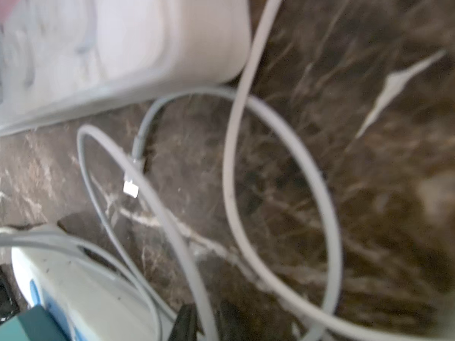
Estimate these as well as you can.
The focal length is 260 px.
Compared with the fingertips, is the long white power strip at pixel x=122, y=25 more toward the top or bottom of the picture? top
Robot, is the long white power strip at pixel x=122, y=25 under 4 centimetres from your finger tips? no
